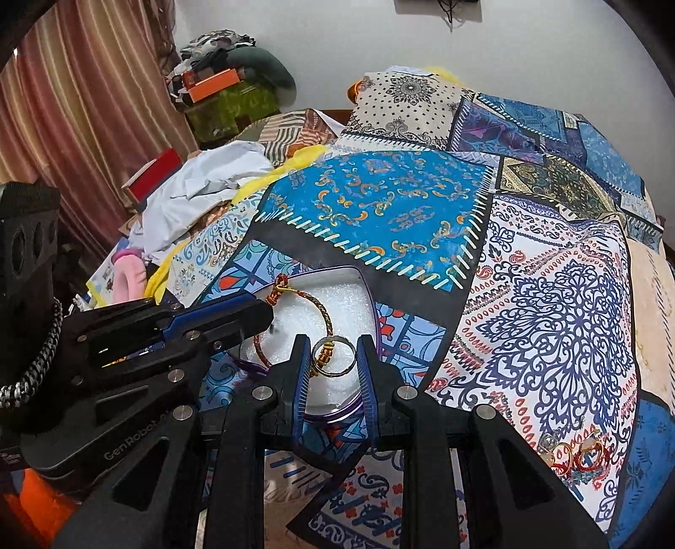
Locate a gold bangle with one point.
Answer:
(333, 359)

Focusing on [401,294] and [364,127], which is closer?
[401,294]

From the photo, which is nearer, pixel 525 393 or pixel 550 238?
pixel 525 393

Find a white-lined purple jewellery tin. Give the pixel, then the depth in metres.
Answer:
(358, 280), 0.166 metres

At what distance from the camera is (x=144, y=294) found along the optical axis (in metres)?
0.461

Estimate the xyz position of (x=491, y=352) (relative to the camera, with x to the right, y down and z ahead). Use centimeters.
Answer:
(9.0, 4.1, 12.0)

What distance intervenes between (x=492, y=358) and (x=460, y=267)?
0.092m

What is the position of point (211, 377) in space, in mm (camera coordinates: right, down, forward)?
(-86, 72, 169)

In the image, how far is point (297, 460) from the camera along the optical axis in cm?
12.3

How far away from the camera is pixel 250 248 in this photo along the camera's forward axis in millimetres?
229

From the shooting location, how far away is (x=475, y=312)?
16.5 centimetres

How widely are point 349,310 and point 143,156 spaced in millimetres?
1792

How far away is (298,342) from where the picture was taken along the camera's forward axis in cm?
11.0

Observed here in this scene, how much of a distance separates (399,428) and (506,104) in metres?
0.749

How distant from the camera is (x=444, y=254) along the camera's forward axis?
19.8cm

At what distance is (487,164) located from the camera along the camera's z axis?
0.303 m

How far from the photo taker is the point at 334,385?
13.3 cm

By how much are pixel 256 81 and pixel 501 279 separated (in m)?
1.637

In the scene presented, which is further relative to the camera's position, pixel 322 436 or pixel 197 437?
pixel 322 436
